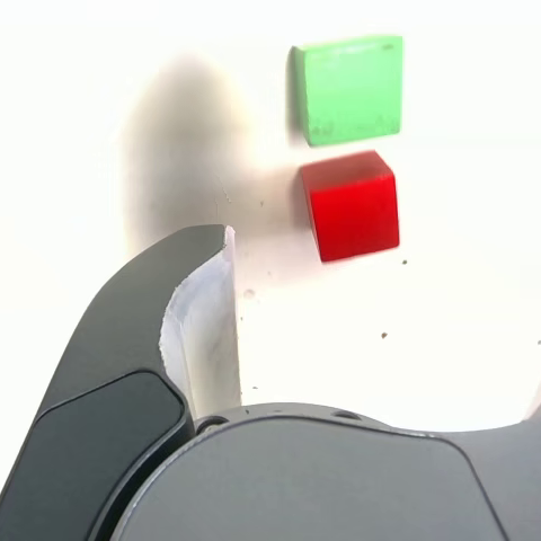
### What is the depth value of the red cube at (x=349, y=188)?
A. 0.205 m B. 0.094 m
A. 0.205 m

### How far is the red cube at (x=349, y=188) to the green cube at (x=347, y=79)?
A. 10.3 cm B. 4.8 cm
B. 4.8 cm

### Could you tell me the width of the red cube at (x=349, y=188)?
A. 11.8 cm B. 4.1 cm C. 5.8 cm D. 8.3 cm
B. 4.1 cm

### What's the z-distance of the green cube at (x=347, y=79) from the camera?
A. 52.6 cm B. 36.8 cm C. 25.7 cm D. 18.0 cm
D. 18.0 cm

